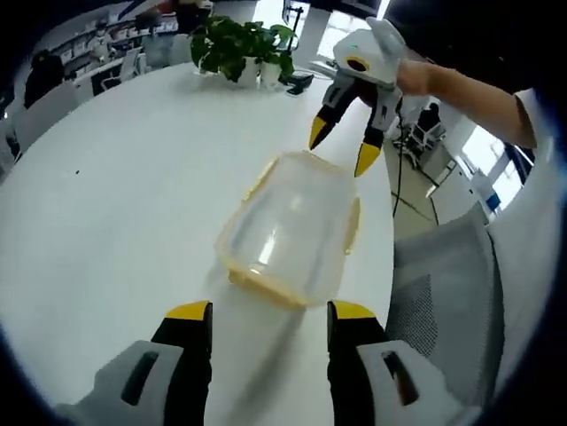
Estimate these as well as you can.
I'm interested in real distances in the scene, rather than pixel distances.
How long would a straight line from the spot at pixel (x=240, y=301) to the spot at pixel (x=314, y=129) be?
24.1 cm
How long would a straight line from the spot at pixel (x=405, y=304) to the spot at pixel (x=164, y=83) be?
98.8 cm
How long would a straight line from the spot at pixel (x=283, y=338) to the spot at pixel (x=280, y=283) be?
6.3 cm
